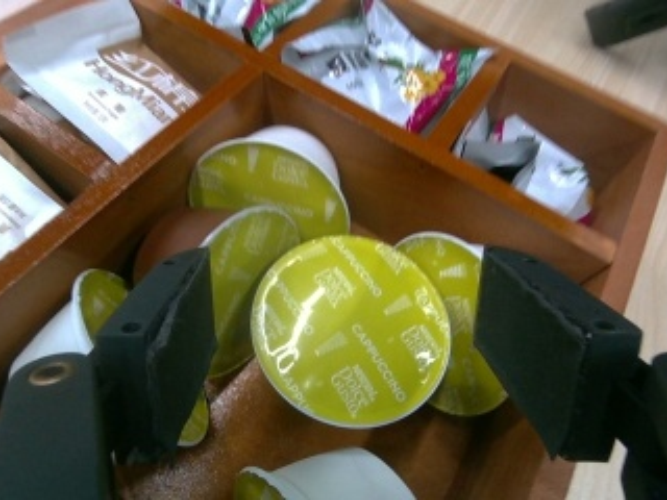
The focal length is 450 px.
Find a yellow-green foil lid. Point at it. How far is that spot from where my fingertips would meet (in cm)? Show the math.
Where the fingertips would meet: at (341, 280), depth ≈ 11.4 cm
Yellow-green foil lid: at (349, 321), depth ≈ 11.9 cm
Forward = object depth - fingertip depth = 11.9 - 11.4 = 0.5 cm
Right of the fingertips ≈ 0.3 cm
Down from the fingertips ≈ 1.1 cm
Distance = √(forward² + right² + down²) = √(0.5² + 0.3² + 1.1²) = 1.2 cm
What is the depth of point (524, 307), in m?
0.079
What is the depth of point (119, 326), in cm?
6.9
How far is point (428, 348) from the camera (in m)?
0.118
